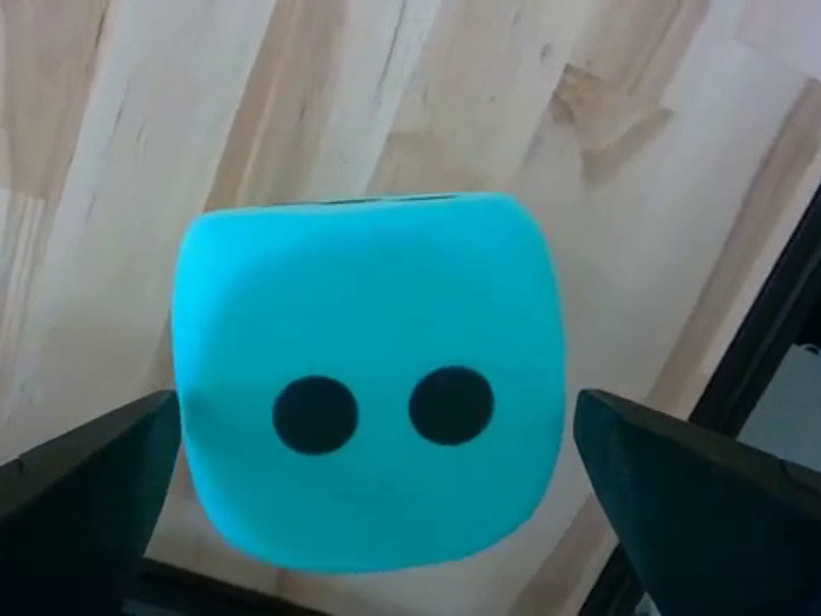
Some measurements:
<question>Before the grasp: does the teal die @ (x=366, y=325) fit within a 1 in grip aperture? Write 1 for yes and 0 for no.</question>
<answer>0</answer>
